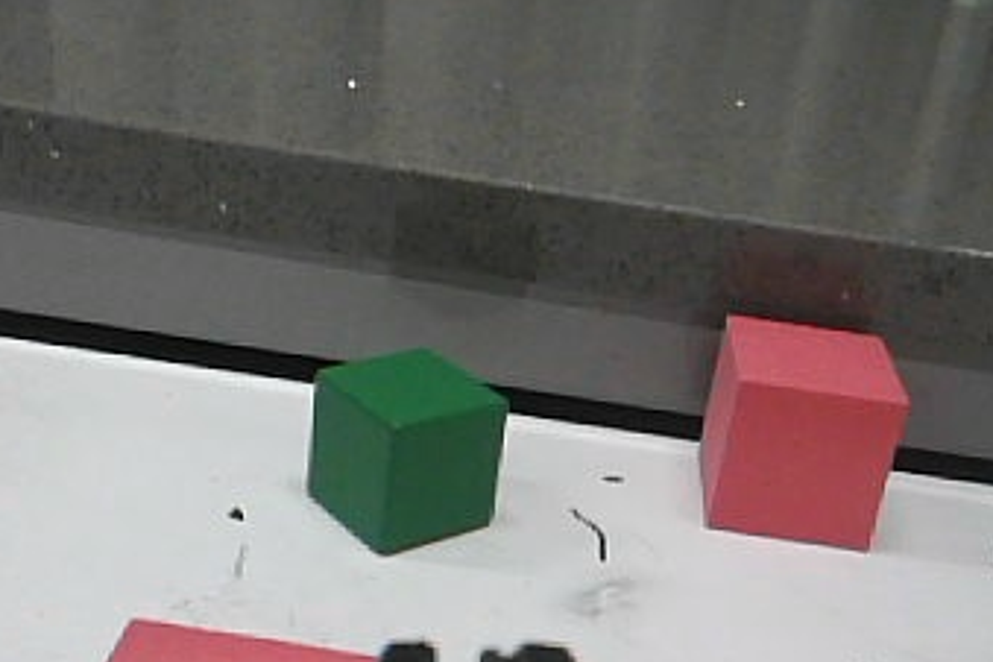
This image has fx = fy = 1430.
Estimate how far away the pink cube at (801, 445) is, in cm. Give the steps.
Physical span ≈ 8.0 cm
Opposite edges: (788, 538), (818, 330)
Span in pixels = √((818 − 788)² + (538 − 330)²) = 210 px
Depth = focal length × physical span ÷ span in pixels = 1430 × 8.0 ÷ 210 = 54.5 cm
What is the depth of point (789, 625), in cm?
47.3
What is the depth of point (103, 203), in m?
0.568
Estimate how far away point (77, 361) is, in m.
0.576
